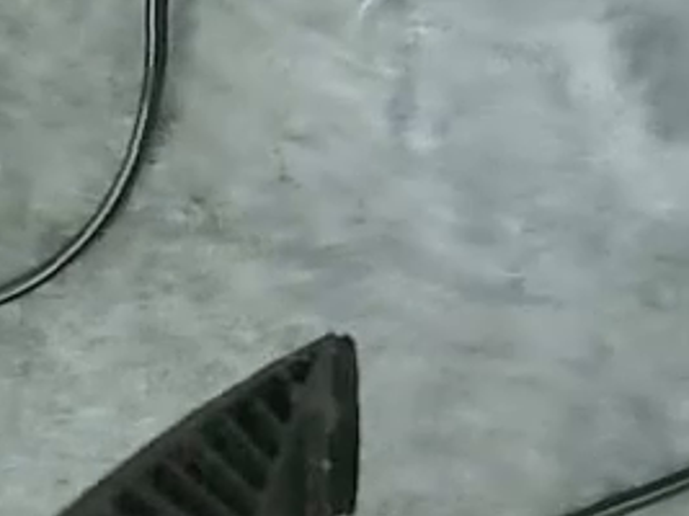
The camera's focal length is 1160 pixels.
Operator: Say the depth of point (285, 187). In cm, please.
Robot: 22.3
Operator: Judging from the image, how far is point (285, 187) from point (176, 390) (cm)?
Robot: 4.8
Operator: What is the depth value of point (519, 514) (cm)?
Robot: 23.7
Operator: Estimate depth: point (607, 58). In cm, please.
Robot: 20.9
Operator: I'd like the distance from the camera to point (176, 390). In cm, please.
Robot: 23.7
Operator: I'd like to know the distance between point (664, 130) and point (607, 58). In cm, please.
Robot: 1.7
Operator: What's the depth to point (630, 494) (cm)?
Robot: 23.2
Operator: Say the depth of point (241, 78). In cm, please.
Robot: 21.7
